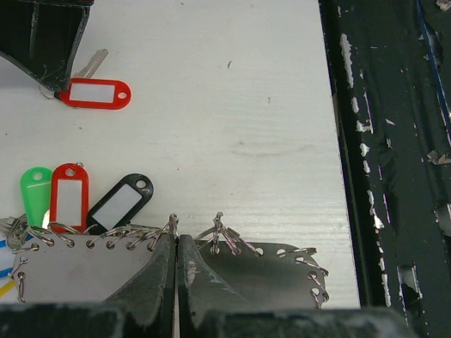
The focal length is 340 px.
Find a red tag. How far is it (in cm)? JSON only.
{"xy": [94, 93], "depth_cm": 23.2}
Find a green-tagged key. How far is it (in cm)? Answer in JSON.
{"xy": [34, 181], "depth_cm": 20.8}
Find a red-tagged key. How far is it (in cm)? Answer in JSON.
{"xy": [69, 209], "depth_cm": 19.9}
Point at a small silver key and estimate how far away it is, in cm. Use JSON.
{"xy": [11, 226], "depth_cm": 20.2}
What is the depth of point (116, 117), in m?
0.227
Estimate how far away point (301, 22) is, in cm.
25.3
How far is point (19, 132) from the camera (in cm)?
22.4
